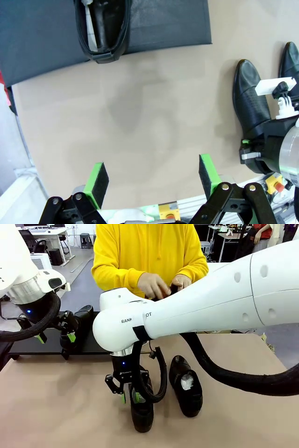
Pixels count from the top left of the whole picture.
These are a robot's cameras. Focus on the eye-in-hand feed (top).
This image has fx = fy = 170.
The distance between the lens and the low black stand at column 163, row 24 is 10.2 inches.
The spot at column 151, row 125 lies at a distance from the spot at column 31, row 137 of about 12.5 inches.
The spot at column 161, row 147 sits 15.2 inches from the camera.
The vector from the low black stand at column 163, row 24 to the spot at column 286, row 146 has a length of 10.5 inches.
